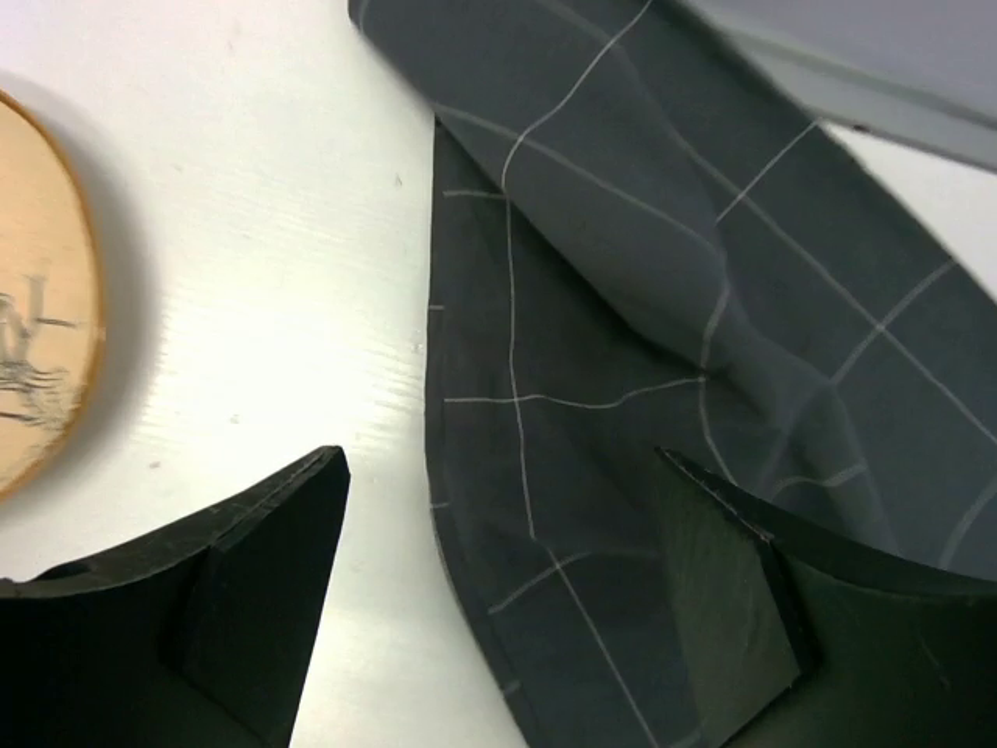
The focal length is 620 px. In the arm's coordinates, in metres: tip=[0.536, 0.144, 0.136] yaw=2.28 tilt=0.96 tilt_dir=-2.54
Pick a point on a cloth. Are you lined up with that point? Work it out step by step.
Cloth: at (670, 268)
Spot straight below the gripper: (459, 447)
Gap right in the image ≈ 0.091 m
Gap up in the image ≈ 0.077 m
Image right, in the arm's axes = (cos(yaw), sin(yaw)) = (cos(2.28), sin(2.28)) = (-0.651, 0.759)
Image up, in the arm's axes = (-sin(yaw), cos(yaw)) = (-0.759, -0.651)
Move = gap right * image right + gap up * image up = 0.091 * (-0.651, 0.759) + 0.077 * (-0.759, -0.651) = (-0.118, 0.019) m
New position = tip + move = (0.536, 0.144) + (-0.118, 0.019) = (0.418, 0.163) m
Distance to move = sqrt((-0.118)^2 + 0.019^2) = 0.120 m
Lined up (within 0.02 m)? 0.120 >= 0.02, so no
